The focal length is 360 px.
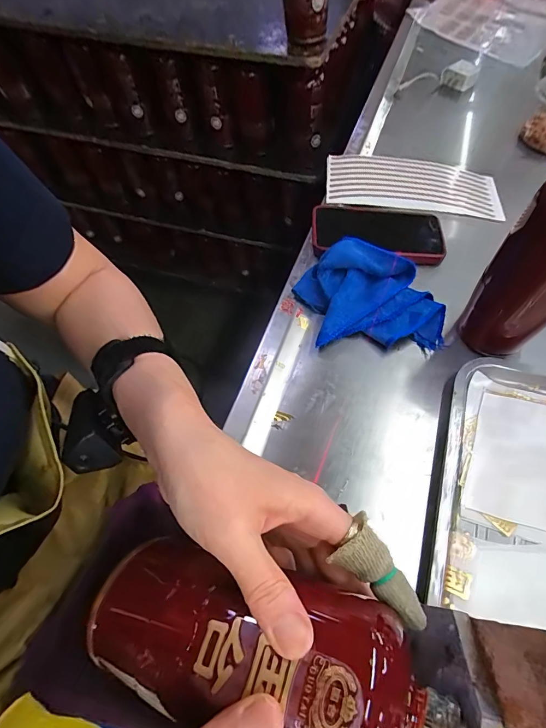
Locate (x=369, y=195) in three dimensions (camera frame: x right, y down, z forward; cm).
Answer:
(14.1, -23.1, 53.6)

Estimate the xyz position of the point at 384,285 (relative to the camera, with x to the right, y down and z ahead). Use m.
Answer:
(0.129, -0.085, 0.413)

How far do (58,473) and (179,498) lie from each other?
0.348 feet

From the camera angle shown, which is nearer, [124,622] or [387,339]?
[124,622]

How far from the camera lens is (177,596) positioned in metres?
0.191

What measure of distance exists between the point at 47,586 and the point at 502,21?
141.5 cm

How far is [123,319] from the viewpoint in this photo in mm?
332

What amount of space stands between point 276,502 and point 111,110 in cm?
115.2

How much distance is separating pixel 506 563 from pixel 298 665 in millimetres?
224

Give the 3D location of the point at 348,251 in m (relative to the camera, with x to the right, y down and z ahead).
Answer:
(0.084, -0.116, 0.402)

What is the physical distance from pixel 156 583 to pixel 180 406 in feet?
0.347

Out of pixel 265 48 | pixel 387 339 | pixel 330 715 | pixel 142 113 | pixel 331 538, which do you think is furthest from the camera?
pixel 142 113

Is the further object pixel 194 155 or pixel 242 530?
pixel 194 155

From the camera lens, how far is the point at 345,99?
3.027ft

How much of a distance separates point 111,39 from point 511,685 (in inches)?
46.11

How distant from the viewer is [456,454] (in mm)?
302

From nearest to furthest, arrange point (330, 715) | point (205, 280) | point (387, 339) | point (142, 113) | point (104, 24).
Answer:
point (330, 715), point (387, 339), point (104, 24), point (142, 113), point (205, 280)

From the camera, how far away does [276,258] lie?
1.137 m

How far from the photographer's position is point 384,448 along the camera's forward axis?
326mm

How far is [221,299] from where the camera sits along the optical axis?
1.350 meters

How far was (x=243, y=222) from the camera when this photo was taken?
1.131 m

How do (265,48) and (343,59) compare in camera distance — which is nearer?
(265,48)

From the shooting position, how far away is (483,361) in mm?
349
